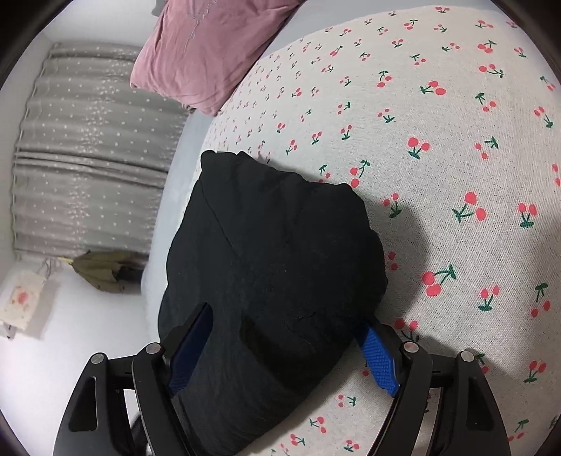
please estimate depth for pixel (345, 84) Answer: It's roughly 15.4 cm from the lens.
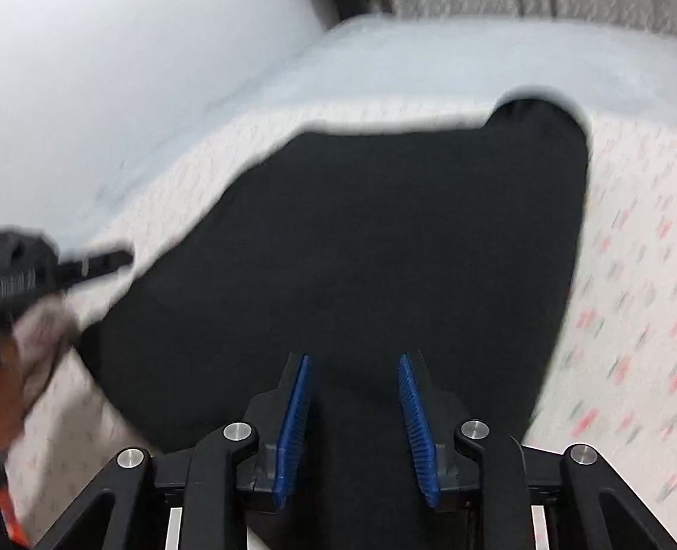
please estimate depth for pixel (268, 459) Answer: It's roughly 7.1 cm from the lens.
